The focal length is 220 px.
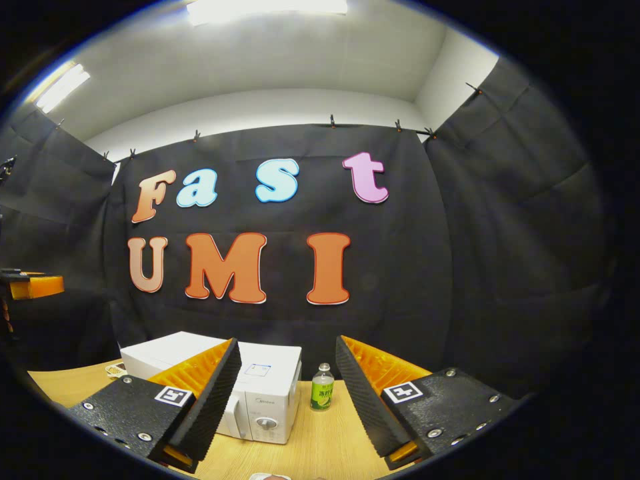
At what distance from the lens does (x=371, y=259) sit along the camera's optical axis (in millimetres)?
800

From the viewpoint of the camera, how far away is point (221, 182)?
2.843 feet

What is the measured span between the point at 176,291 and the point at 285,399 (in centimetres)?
74.7

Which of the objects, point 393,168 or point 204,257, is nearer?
point 204,257

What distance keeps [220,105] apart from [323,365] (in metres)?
2.49

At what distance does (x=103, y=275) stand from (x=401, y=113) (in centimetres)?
297.1

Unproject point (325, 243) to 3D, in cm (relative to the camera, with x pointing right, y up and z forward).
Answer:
(2.2, -1.3, 80.2)

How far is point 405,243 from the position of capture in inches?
32.41

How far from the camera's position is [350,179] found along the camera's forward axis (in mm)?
873

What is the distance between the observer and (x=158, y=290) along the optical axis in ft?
2.44

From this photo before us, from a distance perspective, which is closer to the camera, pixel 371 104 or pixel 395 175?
pixel 395 175

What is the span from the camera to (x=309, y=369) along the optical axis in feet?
2.29

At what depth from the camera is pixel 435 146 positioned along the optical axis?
3.130 feet

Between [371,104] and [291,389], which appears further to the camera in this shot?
[371,104]

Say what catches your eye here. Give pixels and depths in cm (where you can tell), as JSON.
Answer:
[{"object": "small food dish", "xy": [115, 368]}, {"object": "green-labelled bottle", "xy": [322, 393], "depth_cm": 43.0}, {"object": "microwave", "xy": [265, 403], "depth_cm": 25.0}, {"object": "table", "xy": [317, 447]}]

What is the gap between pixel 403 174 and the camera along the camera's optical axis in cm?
90.8

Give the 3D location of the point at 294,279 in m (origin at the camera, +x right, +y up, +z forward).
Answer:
(-0.093, -0.167, 0.772)

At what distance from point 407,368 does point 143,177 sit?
1407 mm
